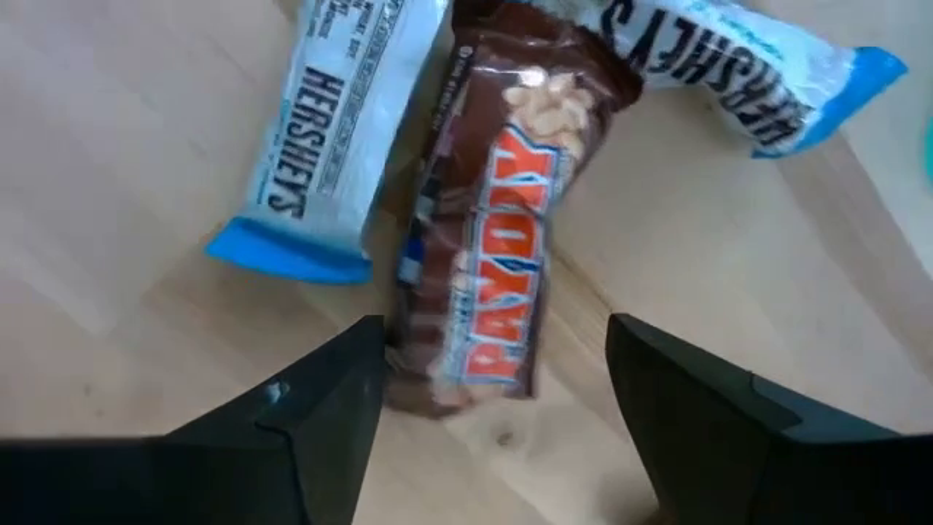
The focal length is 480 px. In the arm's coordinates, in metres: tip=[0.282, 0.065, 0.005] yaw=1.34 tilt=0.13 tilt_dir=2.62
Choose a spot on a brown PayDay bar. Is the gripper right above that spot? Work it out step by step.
Brown PayDay bar: at (489, 263)
Spot straight below the gripper: (510, 341)
Gap right in the image: about -0.006 m
Gap up in the image: about 0.021 m
Image right, in the arm's axes = (cos(yaw), sin(yaw)) = (cos(1.34), sin(1.34)) = (0.229, 0.973)
Image up, in the arm's axes = (-sin(yaw), cos(yaw)) = (-0.973, 0.229)
Move = gap right * image right + gap up * image up = -0.006 * (0.229, 0.973) + 0.021 * (-0.973, 0.229) = (-0.022, -0.001) m
Goal = tip + move = (0.282, 0.065) + (-0.022, -0.001) = (0.260, 0.064) m
Length of the move = sqrt((-0.022)^2 + (-0.001)^2) = 0.022 m
Lined up (within 0.02 m)? 0.022 >= 0.02, so no
